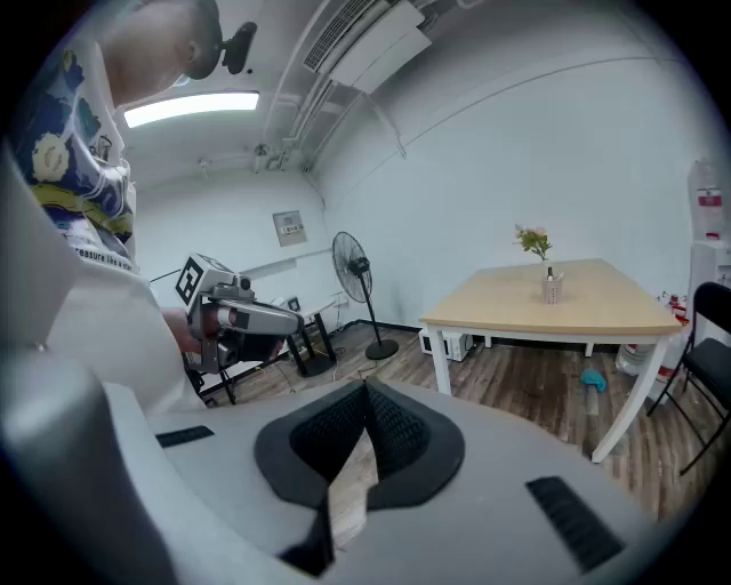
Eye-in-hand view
[request] Let me know the depth of the spot at x=474, y=250.
[reply] approximately 1.36 m
[request] the depth at the spot at x=396, y=365?
[reply] approximately 1.69 m
[request] what depth is the spot at x=240, y=213 at
[reply] approximately 2.07 m
[request] What is the depth value of the spot at x=331, y=274?
[reply] approximately 2.98 m
[request] Please determine how far apart the spot at x=474, y=250 and the spot at x=396, y=365 are.
[reply] approximately 1.33 m
[request] Distance from camera to the spot at x=284, y=257: does it exceed 4 m?
[reply] no
[request] Distance from the spot at x=427, y=206 to the spot at x=240, y=213?
[reply] approximately 2.52 m
[request] How far does the camera sit from the spot at x=427, y=206?
[reply] approximately 1.54 m
